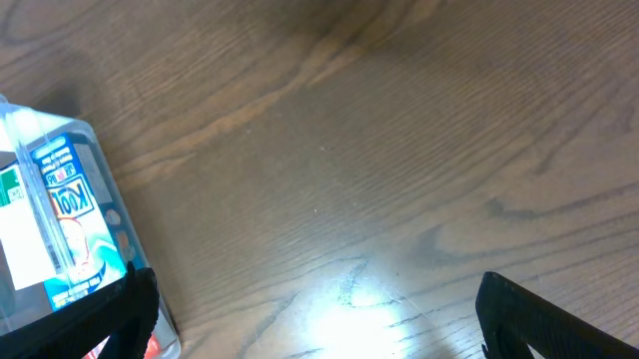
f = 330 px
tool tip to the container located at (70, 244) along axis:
0.206 m.
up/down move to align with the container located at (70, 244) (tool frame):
Down 0.134 m.
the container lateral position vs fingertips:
Left 0.262 m.
